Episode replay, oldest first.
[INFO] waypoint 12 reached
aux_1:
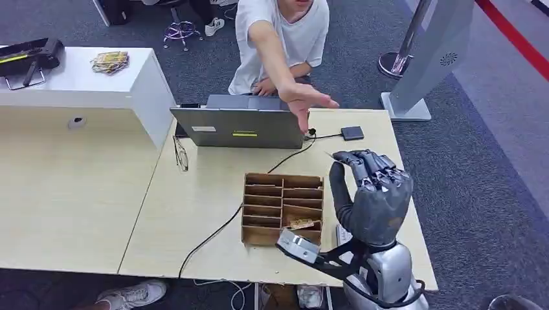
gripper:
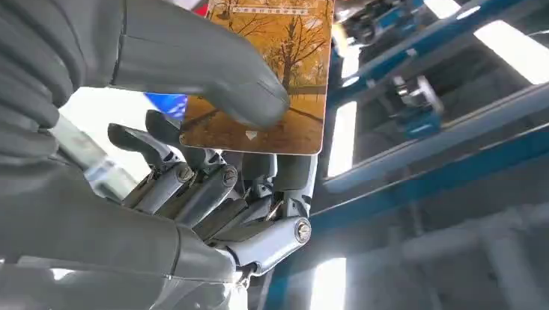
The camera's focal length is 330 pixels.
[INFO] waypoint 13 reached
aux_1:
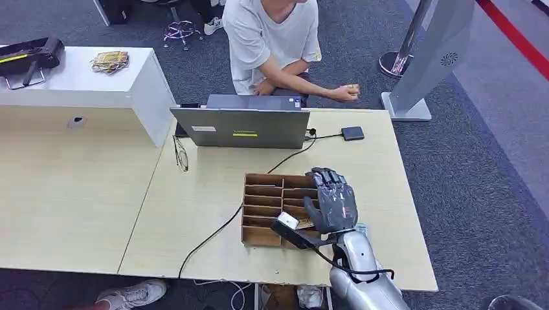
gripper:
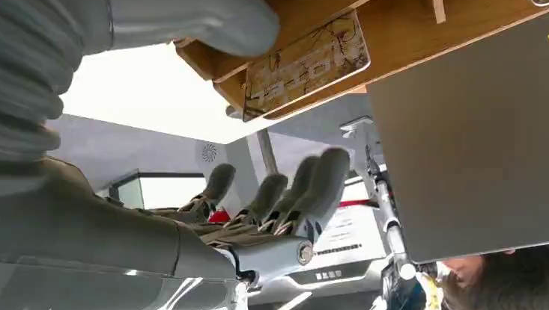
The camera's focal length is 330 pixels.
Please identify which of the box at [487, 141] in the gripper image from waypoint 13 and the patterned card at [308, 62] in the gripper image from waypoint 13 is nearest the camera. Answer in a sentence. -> The patterned card is closest.
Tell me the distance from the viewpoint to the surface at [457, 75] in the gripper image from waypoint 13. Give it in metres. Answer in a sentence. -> It's about 0.3 metres away.
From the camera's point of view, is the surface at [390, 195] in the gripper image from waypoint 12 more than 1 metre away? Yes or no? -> Yes.
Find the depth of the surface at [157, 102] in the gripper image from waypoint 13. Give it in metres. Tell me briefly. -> Approximately 0.4 metres.
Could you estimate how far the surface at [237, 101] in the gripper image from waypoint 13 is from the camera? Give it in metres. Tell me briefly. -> Depth: 0.2 metres.
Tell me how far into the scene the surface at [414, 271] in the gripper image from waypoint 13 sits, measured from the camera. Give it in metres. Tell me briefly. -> Estimated at 1.8 metres.
